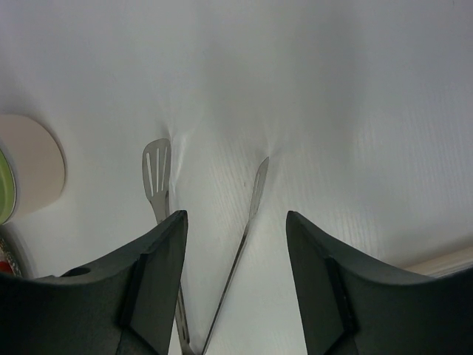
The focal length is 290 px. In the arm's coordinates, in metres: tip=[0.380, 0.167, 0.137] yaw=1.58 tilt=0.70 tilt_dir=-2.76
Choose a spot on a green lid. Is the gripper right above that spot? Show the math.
Green lid: at (7, 183)
Spot straight below the gripper: (278, 171)
Error right in the picture ≈ -0.239 m
Error up in the picture ≈ -0.006 m
Picture right, in the arm's axes = (cos(yaw), sin(yaw)) = (cos(1.58), sin(1.58)) = (-0.009, 1.000)
Picture up, in the arm's axes = (-sin(yaw), cos(yaw)) = (-1.000, -0.009)
Move = error right × picture right + error up × picture up = -0.239 × (-0.009, 1.000) + (-0.006) × (-1.000, -0.009) = (0.008, -0.239) m
New position = tip + move = (0.380, 0.167) + (0.008, -0.239) = (0.388, -0.072) m
Length of the move = √(0.008² + (-0.239)²) = 0.239 m
Lined up (within 0.02 m)? 0.239 ≥ 0.02, so no
